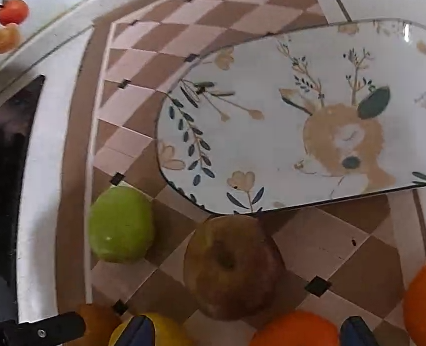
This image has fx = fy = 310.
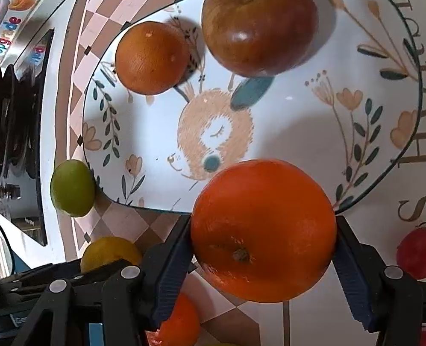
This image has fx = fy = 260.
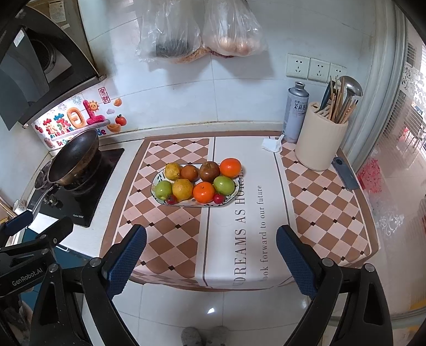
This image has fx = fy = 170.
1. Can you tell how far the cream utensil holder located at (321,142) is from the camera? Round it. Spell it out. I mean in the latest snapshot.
forty-five centimetres
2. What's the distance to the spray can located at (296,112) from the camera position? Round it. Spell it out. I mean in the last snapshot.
fifty-three centimetres
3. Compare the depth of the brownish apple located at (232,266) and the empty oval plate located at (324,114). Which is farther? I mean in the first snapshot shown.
the empty oval plate
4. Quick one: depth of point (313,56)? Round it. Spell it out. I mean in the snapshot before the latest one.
fourteen centimetres
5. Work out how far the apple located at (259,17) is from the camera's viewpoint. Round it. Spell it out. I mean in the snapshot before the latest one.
eleven centimetres
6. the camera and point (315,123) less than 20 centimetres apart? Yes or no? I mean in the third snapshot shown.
no
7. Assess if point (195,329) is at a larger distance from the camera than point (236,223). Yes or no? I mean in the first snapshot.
yes
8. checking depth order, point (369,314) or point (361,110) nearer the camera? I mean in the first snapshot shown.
point (369,314)
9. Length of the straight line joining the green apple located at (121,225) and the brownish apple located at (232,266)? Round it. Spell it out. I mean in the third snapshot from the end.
ten centimetres
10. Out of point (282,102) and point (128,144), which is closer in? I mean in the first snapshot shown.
point (282,102)
